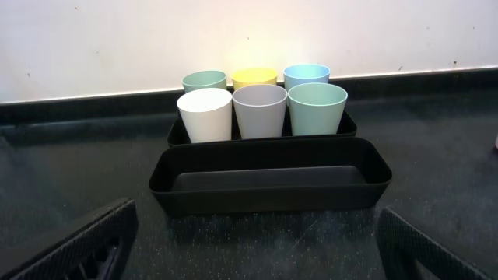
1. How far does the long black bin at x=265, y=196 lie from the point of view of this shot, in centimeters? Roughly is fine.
About 26 cm
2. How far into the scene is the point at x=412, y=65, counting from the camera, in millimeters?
About 457 mm
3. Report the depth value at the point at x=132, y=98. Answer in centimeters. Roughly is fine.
About 49 cm
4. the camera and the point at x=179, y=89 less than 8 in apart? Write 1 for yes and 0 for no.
0
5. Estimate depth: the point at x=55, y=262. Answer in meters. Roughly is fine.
About 0.07 m
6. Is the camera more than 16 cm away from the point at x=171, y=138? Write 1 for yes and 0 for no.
1
